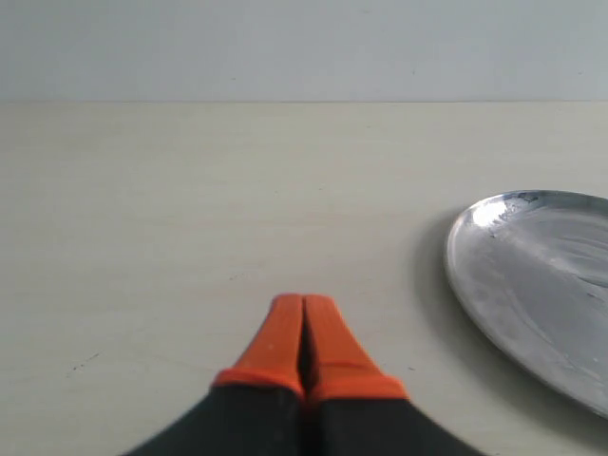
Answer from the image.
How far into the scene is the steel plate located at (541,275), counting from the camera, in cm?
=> 38.5
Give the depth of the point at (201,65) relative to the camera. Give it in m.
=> 0.617
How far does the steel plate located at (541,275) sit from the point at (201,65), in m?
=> 0.469
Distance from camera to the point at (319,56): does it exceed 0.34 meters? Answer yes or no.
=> yes
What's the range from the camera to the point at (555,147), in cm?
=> 57.5
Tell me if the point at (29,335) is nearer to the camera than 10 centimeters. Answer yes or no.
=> no
